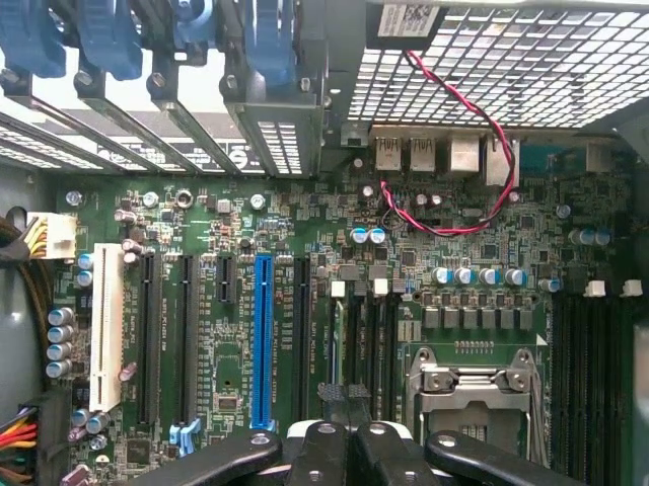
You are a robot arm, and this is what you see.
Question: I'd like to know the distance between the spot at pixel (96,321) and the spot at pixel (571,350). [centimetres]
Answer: ~25.4cm.

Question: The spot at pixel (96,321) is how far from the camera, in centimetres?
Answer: ~20.1cm.

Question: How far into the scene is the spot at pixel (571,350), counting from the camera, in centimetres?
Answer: ~21.9cm.

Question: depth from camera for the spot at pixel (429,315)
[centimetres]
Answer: ~21.4cm.

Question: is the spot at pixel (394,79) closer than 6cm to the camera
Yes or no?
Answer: No.

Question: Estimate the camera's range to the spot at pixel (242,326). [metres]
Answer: ~0.217m.

